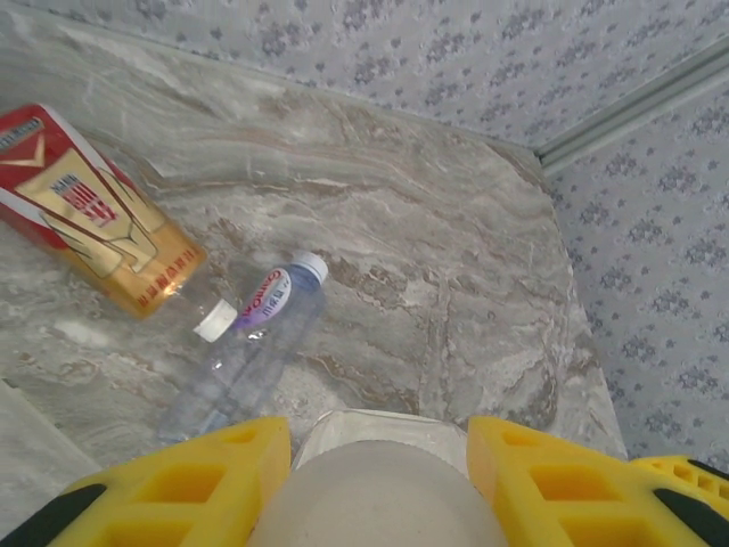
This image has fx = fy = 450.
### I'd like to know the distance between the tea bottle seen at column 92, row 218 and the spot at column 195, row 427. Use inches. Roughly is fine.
6 inches

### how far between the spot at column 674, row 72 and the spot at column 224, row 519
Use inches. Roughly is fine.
32 inches

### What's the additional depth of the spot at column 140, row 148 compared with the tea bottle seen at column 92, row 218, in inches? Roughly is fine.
4 inches

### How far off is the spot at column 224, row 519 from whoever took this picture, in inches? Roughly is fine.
2 inches

